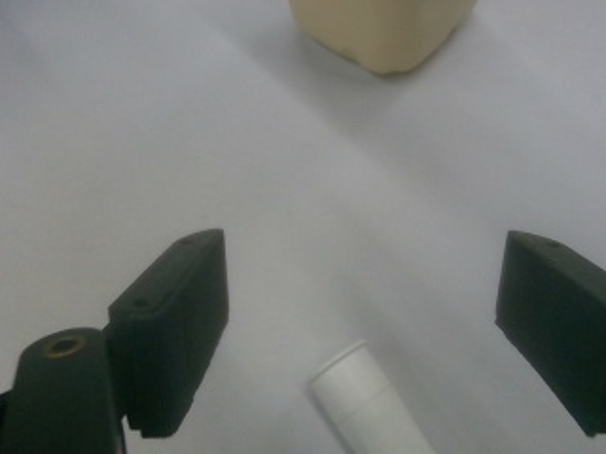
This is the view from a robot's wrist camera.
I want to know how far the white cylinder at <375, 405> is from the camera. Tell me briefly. 130 millimetres, roughly.
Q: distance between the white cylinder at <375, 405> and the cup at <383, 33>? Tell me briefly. Looks like 154 millimetres.
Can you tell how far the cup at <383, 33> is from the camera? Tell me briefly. The camera is 182 millimetres from the cup at <383, 33>.
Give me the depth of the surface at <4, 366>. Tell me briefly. Close to 178 millimetres.
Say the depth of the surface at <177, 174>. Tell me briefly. Estimated at 207 millimetres.
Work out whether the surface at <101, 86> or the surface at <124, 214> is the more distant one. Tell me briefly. My answer is the surface at <101, 86>.
